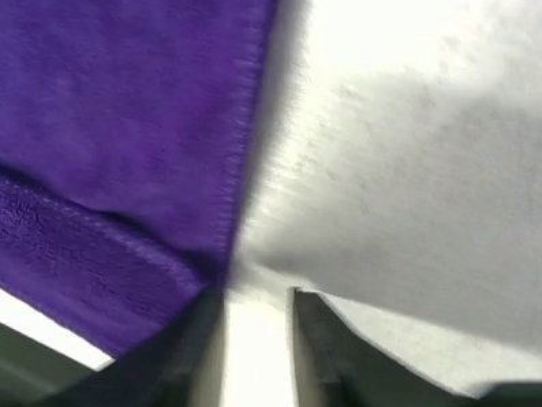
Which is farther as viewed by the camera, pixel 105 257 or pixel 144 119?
pixel 105 257

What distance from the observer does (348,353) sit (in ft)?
0.302

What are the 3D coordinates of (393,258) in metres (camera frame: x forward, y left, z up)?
(0.138, -0.031, -0.014)

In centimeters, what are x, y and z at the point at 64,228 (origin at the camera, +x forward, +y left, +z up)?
(16.8, 6.5, -0.8)

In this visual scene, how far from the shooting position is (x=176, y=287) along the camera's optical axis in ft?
0.537

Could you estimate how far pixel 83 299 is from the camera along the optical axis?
0.597ft

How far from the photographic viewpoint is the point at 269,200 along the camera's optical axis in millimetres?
144

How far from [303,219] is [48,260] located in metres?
0.091

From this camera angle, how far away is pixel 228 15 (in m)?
0.111

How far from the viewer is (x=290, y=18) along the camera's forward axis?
0.113 m

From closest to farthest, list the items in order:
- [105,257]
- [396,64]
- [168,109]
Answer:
[396,64] < [168,109] < [105,257]

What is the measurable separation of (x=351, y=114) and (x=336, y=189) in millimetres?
21

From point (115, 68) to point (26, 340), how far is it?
185 mm

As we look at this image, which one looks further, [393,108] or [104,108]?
[104,108]

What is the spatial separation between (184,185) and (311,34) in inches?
2.09

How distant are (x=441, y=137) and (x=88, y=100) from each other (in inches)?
3.47

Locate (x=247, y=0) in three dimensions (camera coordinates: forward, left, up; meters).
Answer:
(0.109, 0.005, 0.040)

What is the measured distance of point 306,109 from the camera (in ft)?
0.407

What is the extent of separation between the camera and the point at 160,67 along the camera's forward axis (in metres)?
0.125

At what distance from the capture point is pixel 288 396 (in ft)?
0.636

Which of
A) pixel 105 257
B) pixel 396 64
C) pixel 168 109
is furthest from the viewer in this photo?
pixel 105 257

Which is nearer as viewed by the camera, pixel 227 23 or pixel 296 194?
pixel 227 23

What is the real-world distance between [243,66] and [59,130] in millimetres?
63
